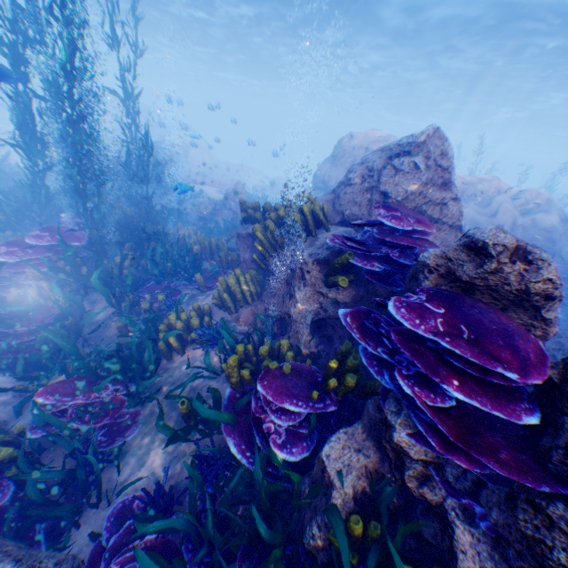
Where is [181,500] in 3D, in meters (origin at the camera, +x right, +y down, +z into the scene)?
(-1.13, 2.40, 3.14)

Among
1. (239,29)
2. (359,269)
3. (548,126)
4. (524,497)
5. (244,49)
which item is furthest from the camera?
(548,126)

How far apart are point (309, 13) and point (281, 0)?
218cm

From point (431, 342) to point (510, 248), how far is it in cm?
97

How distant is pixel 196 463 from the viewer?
3.29 metres

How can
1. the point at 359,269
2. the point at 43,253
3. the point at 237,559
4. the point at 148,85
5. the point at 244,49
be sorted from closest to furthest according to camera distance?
the point at 237,559 < the point at 359,269 < the point at 43,253 < the point at 244,49 < the point at 148,85

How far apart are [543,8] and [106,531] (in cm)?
2562

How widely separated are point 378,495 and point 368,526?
27cm

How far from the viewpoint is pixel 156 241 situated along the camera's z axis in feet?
26.2

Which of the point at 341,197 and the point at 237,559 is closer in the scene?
the point at 237,559

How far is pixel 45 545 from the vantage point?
3184mm

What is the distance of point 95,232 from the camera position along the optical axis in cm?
789

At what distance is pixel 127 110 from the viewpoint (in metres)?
10.7

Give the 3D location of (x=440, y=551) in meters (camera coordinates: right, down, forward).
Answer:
(1.26, 2.15, 2.28)

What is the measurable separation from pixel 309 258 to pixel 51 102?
10.1 metres

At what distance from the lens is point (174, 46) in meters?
32.2

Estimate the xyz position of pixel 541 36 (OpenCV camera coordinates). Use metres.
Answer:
(15.72, -15.07, 17.31)

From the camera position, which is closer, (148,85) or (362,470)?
(362,470)

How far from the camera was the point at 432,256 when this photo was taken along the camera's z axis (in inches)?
102

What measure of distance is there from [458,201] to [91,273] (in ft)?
25.9

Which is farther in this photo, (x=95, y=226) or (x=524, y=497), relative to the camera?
(x=95, y=226)

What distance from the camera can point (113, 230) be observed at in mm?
7676

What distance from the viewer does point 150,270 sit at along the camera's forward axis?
22.6 ft
